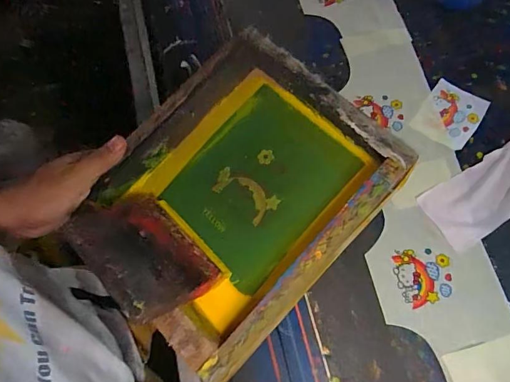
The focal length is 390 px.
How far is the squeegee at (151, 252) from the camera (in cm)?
36.9
